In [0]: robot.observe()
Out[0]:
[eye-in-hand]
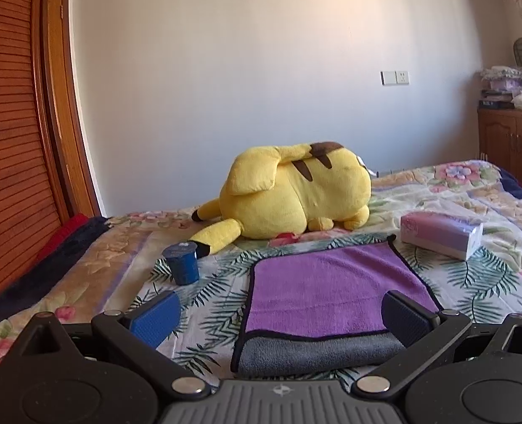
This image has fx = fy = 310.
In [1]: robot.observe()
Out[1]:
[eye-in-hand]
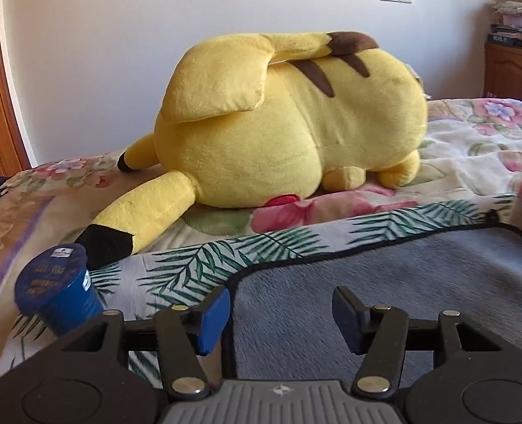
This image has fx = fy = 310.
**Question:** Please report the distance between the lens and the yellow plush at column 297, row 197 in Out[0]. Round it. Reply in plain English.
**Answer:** Approximately 0.75 m.

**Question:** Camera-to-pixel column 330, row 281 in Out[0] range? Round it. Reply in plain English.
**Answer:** The depth is 0.50 m.

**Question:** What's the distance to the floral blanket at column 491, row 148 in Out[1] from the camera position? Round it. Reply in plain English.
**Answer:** Somewhere near 0.49 m.

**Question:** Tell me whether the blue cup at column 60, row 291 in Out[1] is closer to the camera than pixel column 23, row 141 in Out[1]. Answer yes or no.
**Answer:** Yes

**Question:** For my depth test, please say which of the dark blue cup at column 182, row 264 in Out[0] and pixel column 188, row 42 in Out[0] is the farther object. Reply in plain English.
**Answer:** That would be pixel column 188, row 42 in Out[0].

